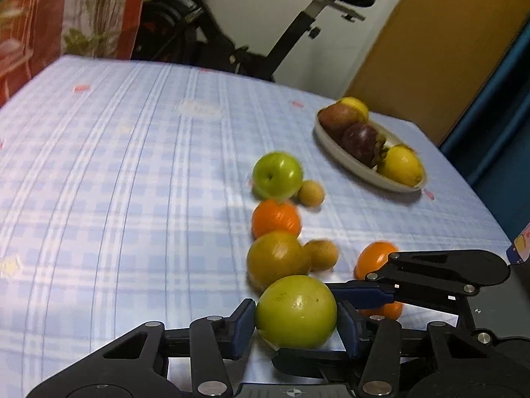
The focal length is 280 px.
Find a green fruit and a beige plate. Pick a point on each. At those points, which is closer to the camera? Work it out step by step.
Green fruit: at (277, 175), depth: about 23.0 cm
Beige plate: at (340, 155), depth: about 32.6 cm
Depths: 23.0 < 32.6
Closer: green fruit
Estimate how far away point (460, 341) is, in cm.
7.9
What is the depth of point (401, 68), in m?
0.58
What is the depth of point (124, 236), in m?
0.17
